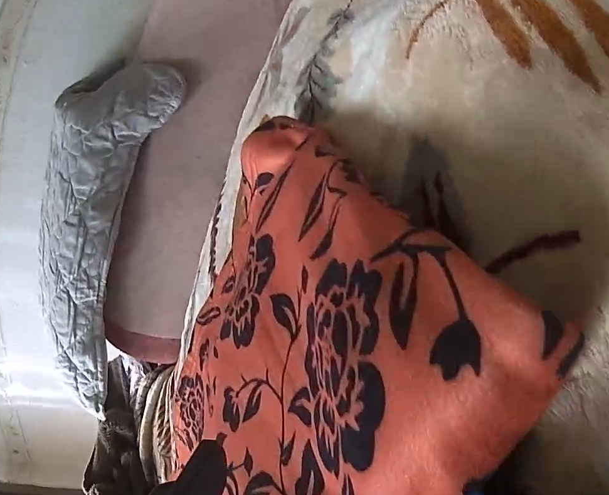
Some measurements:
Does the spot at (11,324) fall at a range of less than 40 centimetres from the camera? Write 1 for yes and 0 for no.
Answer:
0
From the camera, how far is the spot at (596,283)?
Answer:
7.2 centimetres.
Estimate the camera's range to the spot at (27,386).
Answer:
94.1 centimetres.
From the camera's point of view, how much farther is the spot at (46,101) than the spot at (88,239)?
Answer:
16.1 centimetres.
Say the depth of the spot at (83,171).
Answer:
48.7 centimetres.
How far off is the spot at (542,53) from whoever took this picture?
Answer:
8.9 centimetres.
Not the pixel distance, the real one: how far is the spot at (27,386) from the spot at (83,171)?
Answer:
89.2 centimetres.
